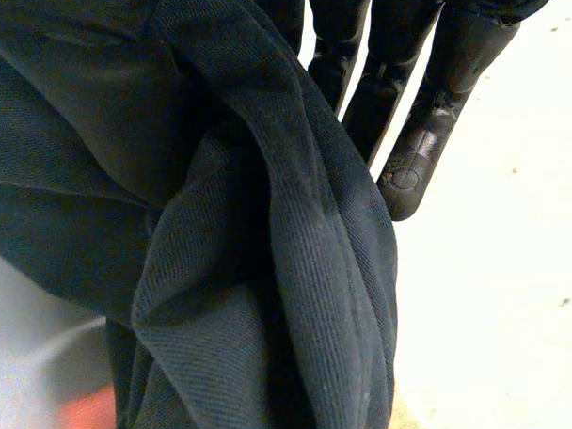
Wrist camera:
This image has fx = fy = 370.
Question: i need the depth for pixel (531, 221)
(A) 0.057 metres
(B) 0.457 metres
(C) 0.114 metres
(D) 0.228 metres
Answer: B

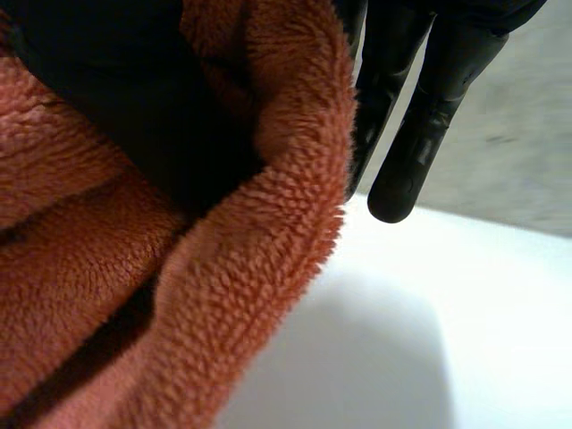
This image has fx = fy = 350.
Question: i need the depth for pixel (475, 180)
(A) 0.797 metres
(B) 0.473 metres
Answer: B

